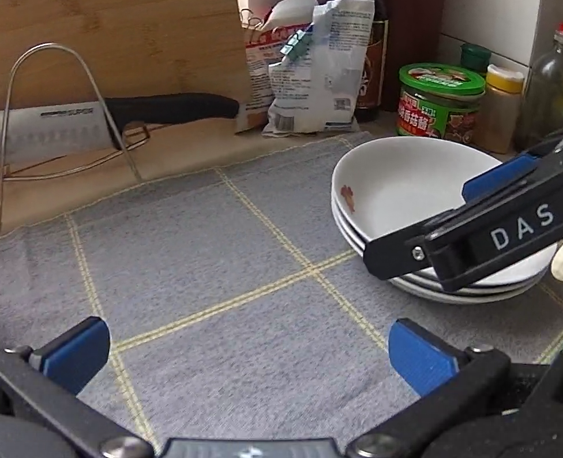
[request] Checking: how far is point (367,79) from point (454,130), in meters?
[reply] They're about 0.119 meters apart.
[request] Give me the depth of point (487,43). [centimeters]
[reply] The depth is 48.1 centimeters.
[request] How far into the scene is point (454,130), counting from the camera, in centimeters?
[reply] I'd estimate 43.8 centimeters.
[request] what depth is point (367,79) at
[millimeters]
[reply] Estimated at 477 millimeters.
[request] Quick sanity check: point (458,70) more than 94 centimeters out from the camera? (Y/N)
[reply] N.
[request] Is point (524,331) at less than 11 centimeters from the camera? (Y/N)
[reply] N.
